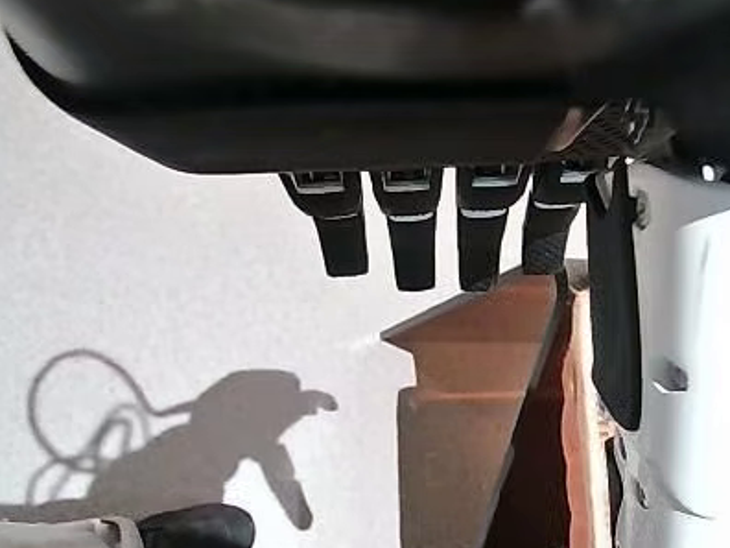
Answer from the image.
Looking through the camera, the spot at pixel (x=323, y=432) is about 61 centimeters away.
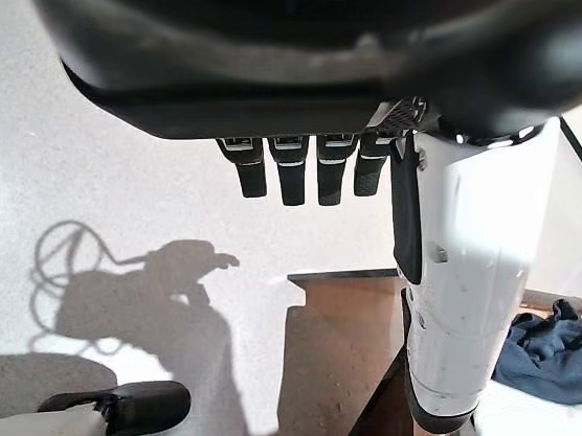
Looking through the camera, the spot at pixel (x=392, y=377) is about 32 centimeters away.
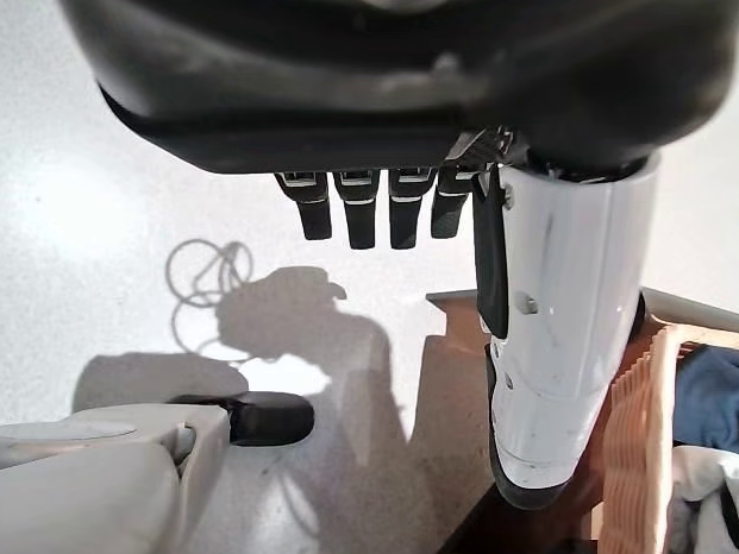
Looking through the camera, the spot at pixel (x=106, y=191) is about 50 centimeters away.
